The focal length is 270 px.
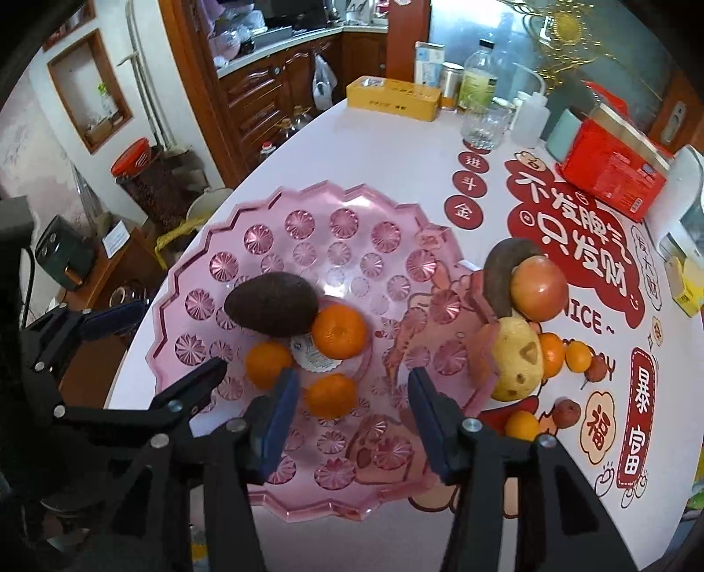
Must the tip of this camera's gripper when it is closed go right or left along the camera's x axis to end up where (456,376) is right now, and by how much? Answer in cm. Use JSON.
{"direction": "right", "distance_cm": 7.5}

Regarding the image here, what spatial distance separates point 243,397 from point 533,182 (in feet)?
1.710

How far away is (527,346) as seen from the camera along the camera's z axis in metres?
0.187

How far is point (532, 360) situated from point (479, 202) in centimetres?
23.8

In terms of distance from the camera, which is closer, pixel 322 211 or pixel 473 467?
pixel 473 467

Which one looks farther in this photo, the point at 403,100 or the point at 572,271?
the point at 403,100

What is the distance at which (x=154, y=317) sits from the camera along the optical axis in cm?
18.5

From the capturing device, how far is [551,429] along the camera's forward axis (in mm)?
201

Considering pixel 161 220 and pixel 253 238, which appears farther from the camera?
pixel 161 220

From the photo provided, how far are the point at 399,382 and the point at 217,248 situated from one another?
0.682 ft

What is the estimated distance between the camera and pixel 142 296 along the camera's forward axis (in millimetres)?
782

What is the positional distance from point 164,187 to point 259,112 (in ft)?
2.026

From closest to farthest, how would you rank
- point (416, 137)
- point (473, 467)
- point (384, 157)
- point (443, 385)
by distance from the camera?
point (473, 467), point (443, 385), point (384, 157), point (416, 137)

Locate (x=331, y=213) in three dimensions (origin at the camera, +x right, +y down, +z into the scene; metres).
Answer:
(-0.021, -0.087, 0.251)

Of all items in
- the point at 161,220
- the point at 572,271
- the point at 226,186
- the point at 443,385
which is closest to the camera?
the point at 443,385

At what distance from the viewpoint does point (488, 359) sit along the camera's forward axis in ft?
0.556

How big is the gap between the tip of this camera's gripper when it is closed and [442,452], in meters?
0.064

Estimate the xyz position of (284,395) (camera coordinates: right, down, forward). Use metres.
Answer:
(-0.027, 0.037, 0.100)

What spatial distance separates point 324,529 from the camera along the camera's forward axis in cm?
17.5

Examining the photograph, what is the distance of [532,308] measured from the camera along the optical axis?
0.723 feet

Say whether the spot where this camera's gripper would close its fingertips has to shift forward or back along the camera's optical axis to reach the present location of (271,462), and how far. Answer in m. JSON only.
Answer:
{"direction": "back", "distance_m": 0.055}

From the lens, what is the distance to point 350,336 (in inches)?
8.29

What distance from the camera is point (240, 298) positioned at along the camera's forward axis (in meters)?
0.210

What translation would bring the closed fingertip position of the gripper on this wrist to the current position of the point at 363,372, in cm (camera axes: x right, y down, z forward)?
(0.8, 2.5, 10.6)

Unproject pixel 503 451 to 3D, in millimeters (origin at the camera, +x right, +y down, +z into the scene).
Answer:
(50, 49, 69)

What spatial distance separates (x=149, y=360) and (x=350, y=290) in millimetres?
196

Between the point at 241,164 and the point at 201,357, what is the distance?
1188 mm
